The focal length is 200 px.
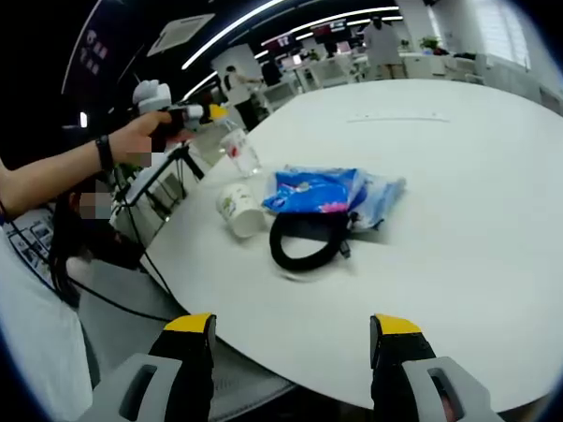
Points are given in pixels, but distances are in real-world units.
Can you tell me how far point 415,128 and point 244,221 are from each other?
428 millimetres

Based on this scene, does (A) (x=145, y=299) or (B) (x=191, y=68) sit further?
(B) (x=191, y=68)

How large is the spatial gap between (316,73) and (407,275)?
2813 mm

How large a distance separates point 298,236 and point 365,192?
0.118 metres

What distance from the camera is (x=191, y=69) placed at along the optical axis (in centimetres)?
364.2

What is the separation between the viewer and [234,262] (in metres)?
0.302

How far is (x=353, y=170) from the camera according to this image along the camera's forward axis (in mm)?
245

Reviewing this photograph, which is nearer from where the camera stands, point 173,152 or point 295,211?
point 295,211

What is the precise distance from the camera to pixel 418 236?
0.651 feet

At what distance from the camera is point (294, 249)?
0.269 meters

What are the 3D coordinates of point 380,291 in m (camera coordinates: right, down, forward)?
(0.104, 0.084, 0.178)

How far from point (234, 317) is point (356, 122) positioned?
0.539 meters

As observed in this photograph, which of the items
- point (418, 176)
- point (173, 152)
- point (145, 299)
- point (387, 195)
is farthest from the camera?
point (173, 152)

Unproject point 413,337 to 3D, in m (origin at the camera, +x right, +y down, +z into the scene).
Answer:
(0.061, 0.058, 0.063)

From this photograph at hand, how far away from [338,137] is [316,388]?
497 mm

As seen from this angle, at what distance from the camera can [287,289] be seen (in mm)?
230

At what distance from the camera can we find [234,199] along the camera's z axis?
0.315 m

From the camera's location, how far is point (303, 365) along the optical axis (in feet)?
0.507

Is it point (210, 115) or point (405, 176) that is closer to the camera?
point (405, 176)

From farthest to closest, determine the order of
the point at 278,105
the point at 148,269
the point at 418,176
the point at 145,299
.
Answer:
1. the point at 278,105
2. the point at 148,269
3. the point at 145,299
4. the point at 418,176

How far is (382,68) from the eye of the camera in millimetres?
1986

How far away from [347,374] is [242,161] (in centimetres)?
45.5

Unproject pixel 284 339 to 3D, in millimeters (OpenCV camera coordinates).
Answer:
(3, 140, 184)
